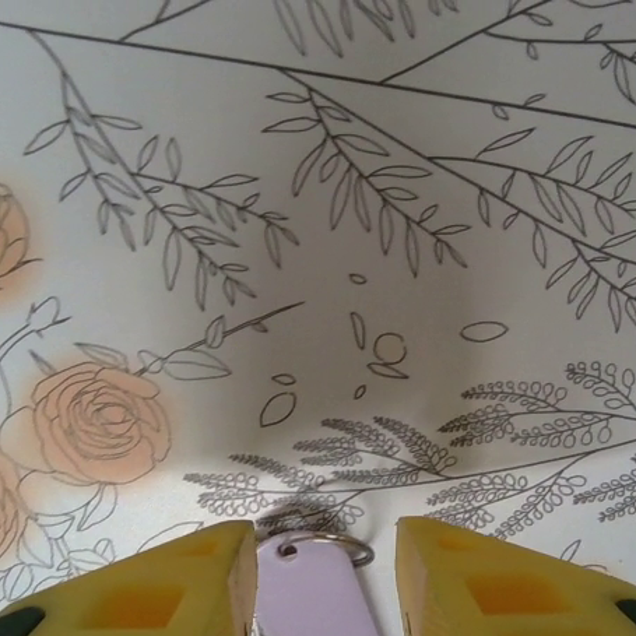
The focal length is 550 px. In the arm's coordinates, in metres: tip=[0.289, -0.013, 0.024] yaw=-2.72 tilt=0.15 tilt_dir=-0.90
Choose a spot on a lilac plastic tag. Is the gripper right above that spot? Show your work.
Lilac plastic tag: pixel (319, 615)
Spot straight below the gripper: (328, 494)
Gap right in the image ≈ -0.002 m
Gap up in the image ≈ -0.029 m
Image right, in the arm's axes = (cos(yaw), sin(yaw)) = (cos(-2.72), sin(-2.72)) = (-0.912, -0.409)
Image up, in the arm's axes = (-sin(yaw), cos(yaw)) = (0.409, -0.912)
Move = gap right × image right + gap up × image up = -0.002 × (-0.912, -0.409) + (-0.029) × (0.409, -0.912) = (-0.010, 0.027) m
New position = tip + move = (0.289, -0.013) + (-0.010, 0.027) = (0.279, 0.014) m
Length of the move = √((-0.010)² + 0.027²) = 0.029 m
Lined up (within 0.02 m)? 0.029 ≥ 0.02, so no
